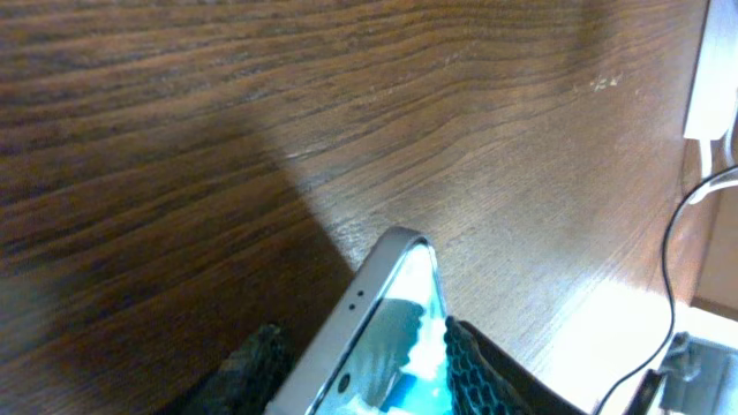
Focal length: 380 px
[INFO] measured depth of the phone (cm): 7.3
[INFO] the phone side-to-side offset (cm; positive means left): -0.1
